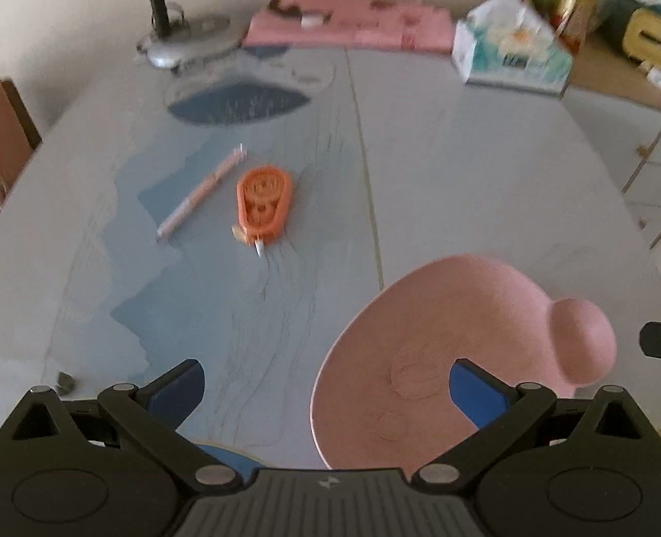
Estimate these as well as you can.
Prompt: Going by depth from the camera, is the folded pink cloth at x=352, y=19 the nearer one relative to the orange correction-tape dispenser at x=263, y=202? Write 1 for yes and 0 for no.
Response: 0

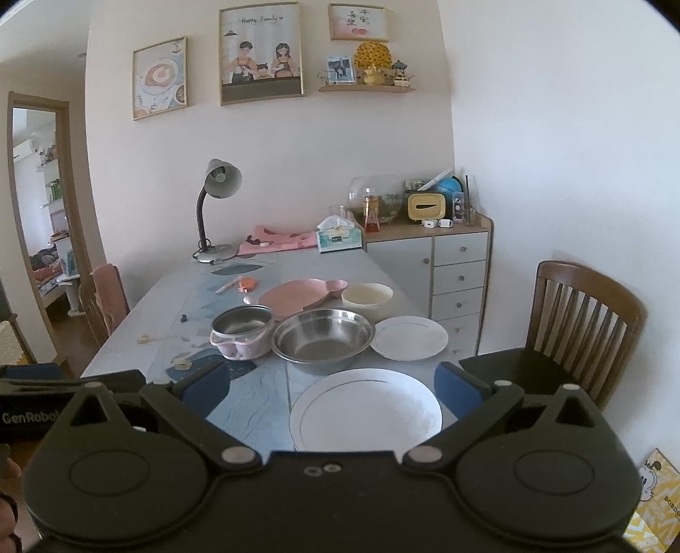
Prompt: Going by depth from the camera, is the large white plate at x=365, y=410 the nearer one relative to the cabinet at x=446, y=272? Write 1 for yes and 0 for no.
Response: 1

